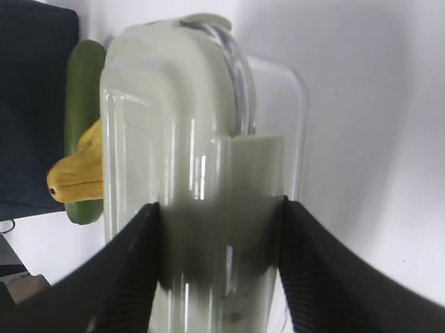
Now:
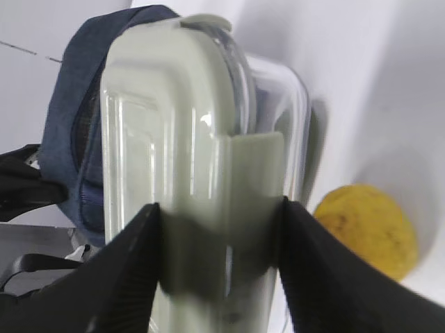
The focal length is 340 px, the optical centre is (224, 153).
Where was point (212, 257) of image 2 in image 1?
moved
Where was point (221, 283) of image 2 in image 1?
moved
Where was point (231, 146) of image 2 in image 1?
moved
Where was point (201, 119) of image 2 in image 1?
moved
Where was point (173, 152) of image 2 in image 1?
moved
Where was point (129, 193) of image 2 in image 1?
moved
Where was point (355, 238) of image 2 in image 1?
[90, 152]
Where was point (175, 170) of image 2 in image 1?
moved
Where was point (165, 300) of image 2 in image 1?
moved
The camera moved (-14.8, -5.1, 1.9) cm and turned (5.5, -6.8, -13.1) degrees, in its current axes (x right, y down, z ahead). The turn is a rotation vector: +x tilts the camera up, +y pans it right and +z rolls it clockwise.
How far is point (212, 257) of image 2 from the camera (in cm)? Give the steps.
In image 1: it moved, so can't triangulate
Estimated depth ≈ 9.6 cm
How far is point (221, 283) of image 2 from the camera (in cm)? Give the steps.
In image 1: it moved, so can't triangulate
Estimated depth ≈ 9.7 cm
